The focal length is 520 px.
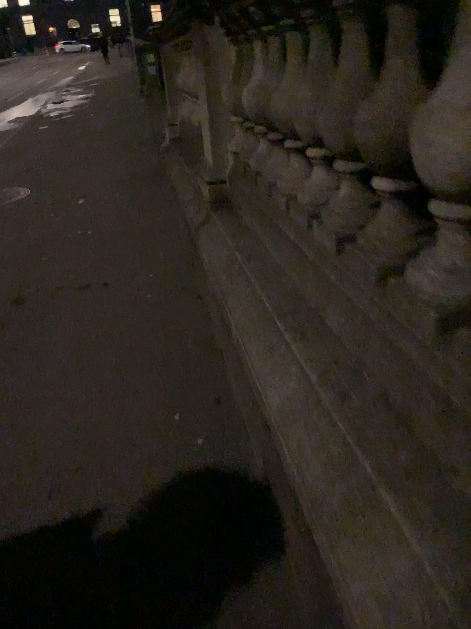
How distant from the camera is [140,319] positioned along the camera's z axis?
9.12ft

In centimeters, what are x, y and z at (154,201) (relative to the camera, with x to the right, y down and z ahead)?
(-71, -94, 462)

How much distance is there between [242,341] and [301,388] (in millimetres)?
485

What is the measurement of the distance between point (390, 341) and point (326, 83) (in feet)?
2.58

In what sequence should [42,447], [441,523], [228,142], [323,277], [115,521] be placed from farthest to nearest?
1. [228,142]
2. [42,447]
3. [115,521]
4. [323,277]
5. [441,523]

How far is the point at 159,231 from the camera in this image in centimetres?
395

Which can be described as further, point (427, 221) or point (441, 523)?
point (427, 221)

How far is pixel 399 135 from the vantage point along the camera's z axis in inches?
38.7

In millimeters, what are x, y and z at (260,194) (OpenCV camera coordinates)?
(112, -497, 2281)

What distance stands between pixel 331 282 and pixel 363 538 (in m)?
0.71

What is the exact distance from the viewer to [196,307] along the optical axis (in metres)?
2.85

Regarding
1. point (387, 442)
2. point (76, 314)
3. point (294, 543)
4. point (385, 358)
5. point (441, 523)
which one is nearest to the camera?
point (441, 523)

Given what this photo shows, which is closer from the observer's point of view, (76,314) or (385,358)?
(385,358)

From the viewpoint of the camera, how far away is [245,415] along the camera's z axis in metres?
1.89

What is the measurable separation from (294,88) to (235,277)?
0.73m

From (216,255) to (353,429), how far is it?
152 cm

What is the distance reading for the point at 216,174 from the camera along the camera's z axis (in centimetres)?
286

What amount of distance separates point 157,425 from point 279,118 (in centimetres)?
124

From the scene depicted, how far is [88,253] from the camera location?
3.74m

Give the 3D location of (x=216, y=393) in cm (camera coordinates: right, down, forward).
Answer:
(-8, 36, 217)

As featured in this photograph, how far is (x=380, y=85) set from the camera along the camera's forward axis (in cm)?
118

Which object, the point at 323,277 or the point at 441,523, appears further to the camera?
the point at 323,277

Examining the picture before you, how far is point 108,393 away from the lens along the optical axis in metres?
2.25
